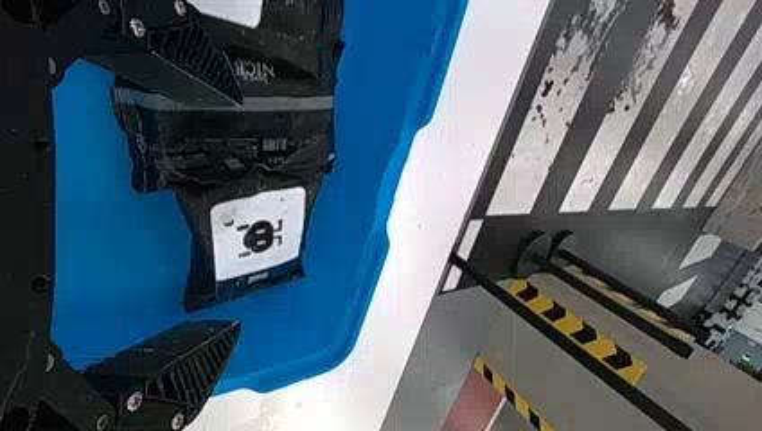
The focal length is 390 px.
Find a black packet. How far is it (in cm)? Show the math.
Pixel: (241, 157)
Opposite edges: (133, 179), (330, 130)
Size in the image = √((330 − 133)² + (179 − 130)²) = 203 px
Real size ≈ 11.8 cm
Depth = focal length × real size ÷ size in the image = 390 × 11.8 ÷ 203 = 22.7 cm
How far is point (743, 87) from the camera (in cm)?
325.3
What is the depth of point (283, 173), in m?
0.24
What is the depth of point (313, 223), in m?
0.31
